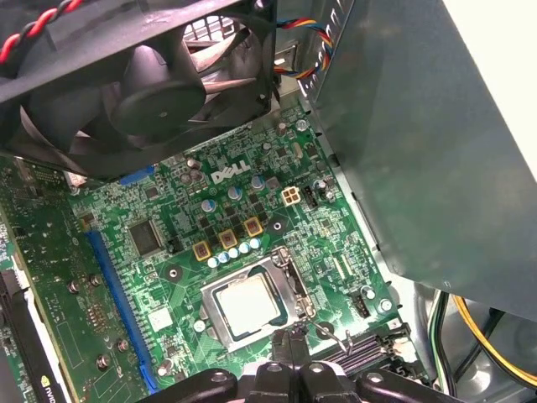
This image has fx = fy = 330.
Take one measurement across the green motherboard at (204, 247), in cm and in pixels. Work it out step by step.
Real span ≈ 18.2 cm
Opposite edges: (33, 289), (351, 212)
Span in the image = √((351 − 33)² + (289 − 212)²) = 327 px
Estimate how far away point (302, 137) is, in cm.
22.8
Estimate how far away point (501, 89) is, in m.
0.09
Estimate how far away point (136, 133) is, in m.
0.13
